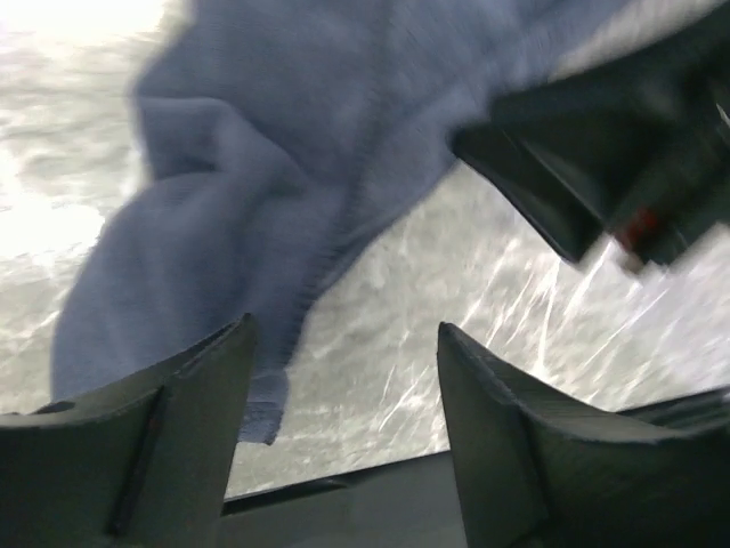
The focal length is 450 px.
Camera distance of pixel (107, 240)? It's about 17.9 centimetres away.
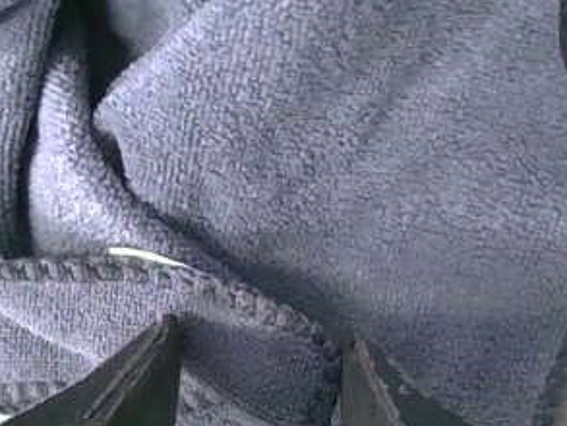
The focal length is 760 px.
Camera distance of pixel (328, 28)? It's about 12.2 centimetres away.
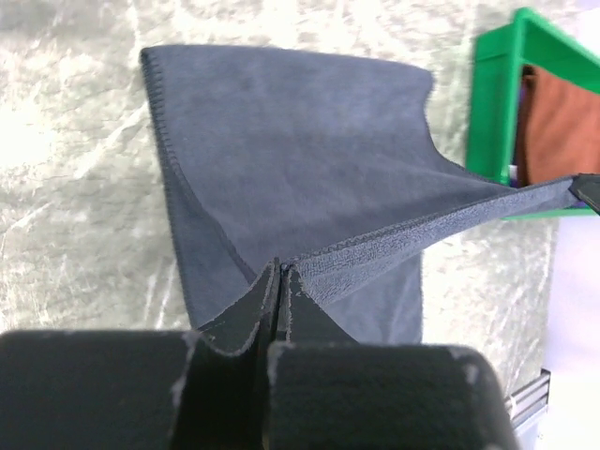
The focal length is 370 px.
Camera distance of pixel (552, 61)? It's about 53.5 centimetres away.
